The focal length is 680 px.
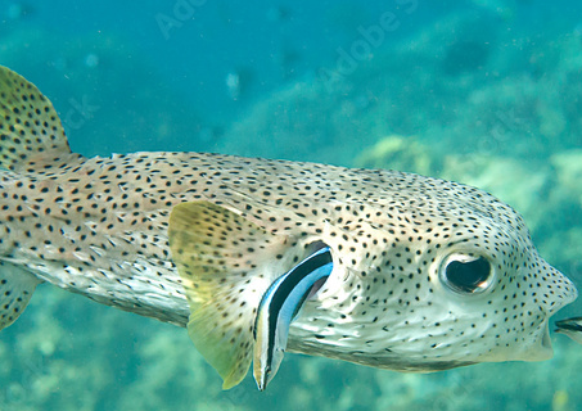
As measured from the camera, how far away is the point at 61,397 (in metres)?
9.51

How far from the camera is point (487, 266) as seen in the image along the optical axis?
1.97m

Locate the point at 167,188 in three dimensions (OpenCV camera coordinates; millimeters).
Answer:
(-408, -54, 2267)

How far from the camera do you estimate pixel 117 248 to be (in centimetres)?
218

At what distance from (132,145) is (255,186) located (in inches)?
616

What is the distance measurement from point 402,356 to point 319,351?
1.04 feet

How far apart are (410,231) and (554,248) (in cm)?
747

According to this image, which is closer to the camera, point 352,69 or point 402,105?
point 402,105

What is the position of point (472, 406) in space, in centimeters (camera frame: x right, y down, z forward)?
(221, 246, 808)

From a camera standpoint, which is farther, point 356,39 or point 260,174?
point 356,39

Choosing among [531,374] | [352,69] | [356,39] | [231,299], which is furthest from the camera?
[356,39]

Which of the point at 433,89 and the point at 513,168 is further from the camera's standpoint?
the point at 433,89

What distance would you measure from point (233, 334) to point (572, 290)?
4.01 ft

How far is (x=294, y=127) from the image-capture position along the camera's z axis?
1857 centimetres

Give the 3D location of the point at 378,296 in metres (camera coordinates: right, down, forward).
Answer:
(0.25, 0.26, 1.94)

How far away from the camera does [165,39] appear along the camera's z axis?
5588cm

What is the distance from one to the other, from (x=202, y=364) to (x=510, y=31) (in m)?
15.5

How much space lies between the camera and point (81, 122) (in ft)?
58.4

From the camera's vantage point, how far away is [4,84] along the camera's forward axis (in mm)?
2864

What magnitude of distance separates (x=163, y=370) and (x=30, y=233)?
761 cm

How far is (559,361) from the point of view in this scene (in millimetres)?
8128

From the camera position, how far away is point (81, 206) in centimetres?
230

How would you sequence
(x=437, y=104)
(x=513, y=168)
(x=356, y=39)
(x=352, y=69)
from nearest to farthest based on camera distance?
(x=513, y=168) < (x=437, y=104) < (x=352, y=69) < (x=356, y=39)
